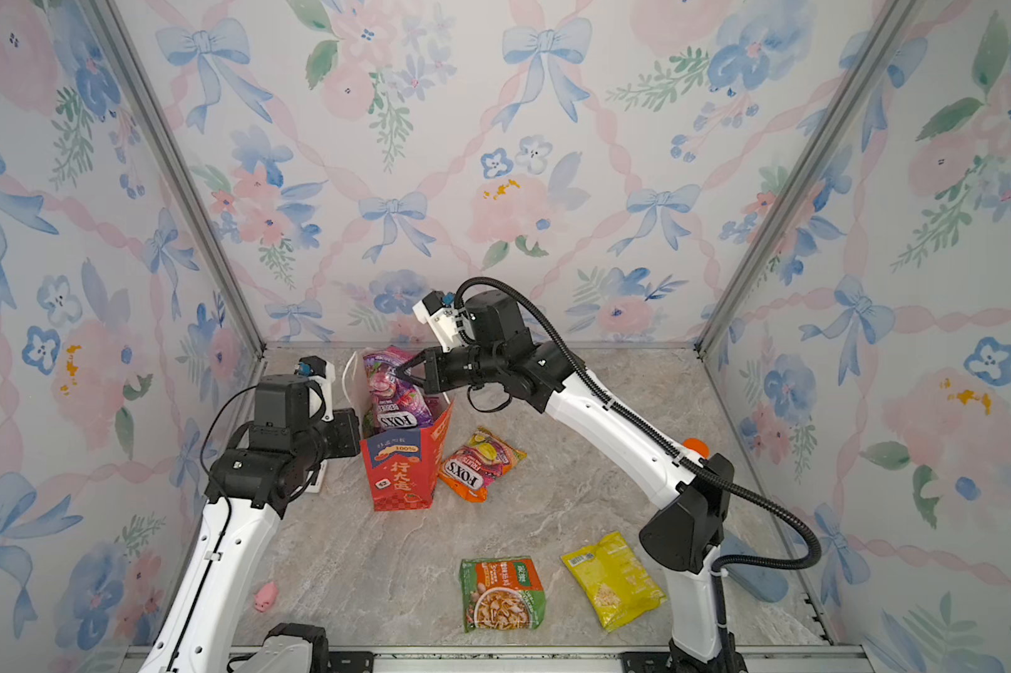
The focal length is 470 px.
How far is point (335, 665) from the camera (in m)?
0.765
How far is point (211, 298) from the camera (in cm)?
106.7
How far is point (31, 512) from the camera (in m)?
0.585
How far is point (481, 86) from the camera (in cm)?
81.7
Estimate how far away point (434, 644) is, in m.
0.793
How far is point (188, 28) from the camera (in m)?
0.744
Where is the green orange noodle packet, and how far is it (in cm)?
(499, 593), 83.3 cm
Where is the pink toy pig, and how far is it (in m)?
(264, 598), 0.812 m
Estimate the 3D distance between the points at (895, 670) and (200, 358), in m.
1.359
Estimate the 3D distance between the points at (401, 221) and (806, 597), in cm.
107.5
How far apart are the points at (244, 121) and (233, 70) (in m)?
0.077
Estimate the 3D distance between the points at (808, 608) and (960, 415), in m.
0.417
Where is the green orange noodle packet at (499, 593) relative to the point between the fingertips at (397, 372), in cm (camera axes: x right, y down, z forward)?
17.1, 39.1, 8.6
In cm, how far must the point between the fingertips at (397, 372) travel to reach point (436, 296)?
13.9
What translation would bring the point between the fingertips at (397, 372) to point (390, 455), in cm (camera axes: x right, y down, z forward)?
-1.8, 14.0, 5.1
